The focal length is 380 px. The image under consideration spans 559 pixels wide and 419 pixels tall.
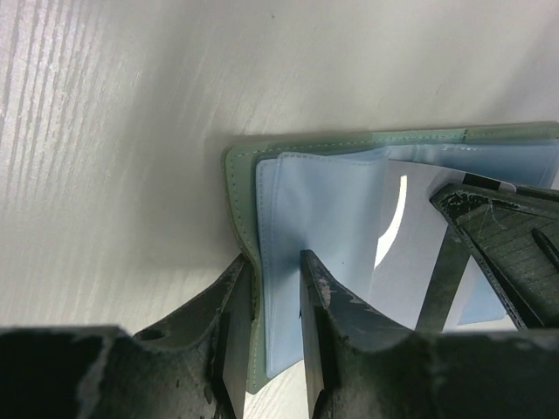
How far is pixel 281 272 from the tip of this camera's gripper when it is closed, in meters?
0.007

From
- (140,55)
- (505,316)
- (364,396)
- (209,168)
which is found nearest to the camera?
(364,396)

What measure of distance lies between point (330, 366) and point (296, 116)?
0.088 meters

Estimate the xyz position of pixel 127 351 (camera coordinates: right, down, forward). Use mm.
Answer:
(-15, 14, 36)

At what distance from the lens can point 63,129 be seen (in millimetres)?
109

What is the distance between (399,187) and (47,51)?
131mm

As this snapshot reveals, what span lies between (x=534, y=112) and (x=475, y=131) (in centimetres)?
3.2

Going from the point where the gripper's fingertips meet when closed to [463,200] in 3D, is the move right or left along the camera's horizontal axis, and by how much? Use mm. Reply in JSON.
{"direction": "right", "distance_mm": 77}

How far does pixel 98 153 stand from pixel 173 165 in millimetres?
23

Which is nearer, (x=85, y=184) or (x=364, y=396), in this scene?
(x=364, y=396)

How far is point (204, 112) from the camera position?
0.120m

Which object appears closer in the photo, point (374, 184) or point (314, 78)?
point (314, 78)

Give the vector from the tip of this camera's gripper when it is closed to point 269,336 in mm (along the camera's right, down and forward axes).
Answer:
(-3, 35, 11)

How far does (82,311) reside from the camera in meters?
0.137

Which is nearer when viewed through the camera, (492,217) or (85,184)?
(85,184)

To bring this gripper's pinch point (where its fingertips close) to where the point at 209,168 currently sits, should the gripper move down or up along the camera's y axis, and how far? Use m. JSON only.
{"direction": "up", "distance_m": 0.033}

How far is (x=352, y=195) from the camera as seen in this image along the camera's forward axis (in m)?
0.151

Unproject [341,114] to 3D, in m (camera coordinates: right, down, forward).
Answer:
(0.022, -0.034, 0.135)

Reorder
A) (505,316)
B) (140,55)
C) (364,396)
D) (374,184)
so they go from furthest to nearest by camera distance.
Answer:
(505,316)
(374,184)
(140,55)
(364,396)

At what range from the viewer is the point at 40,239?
121 mm

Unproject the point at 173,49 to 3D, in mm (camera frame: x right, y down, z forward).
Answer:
(-31, -46, 109)

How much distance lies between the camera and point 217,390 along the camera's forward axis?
0.216ft

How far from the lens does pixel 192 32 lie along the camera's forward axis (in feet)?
0.356

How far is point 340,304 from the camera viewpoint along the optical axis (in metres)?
0.090

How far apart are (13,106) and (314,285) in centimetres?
9.6

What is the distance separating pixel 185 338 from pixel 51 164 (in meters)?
0.077

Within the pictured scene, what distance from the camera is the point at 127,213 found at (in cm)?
12.6
